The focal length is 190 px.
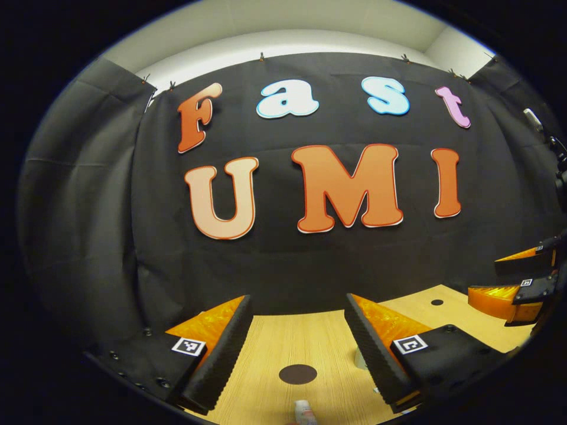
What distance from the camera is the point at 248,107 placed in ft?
1.99

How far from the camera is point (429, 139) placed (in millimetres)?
533

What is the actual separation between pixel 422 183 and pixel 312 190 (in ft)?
1.41

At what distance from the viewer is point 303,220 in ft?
2.01

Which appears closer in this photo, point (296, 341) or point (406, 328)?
point (406, 328)

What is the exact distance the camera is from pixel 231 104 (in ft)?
2.01

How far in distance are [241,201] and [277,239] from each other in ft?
0.62

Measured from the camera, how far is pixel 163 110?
0.66m

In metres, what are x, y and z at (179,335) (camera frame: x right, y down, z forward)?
(-0.060, 0.076, 0.071)

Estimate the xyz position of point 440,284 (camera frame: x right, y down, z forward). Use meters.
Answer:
(0.708, 0.375, 0.577)

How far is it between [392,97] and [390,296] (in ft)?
3.08

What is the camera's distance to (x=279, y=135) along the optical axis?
60.3 centimetres

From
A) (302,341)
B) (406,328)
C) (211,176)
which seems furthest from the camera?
(211,176)

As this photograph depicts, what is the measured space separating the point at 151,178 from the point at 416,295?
1.27 metres

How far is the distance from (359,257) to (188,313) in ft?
2.50

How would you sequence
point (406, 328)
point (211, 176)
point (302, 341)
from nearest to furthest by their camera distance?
point (406, 328), point (302, 341), point (211, 176)

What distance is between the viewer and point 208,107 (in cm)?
62.6

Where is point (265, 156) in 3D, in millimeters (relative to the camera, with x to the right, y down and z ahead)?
(-63, -216, 612)

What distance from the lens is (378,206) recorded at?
585 millimetres

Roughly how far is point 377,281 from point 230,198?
63.8cm

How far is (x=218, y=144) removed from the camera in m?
0.63

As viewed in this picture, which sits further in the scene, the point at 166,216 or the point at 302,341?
the point at 166,216

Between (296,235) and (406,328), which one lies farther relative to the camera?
(296,235)
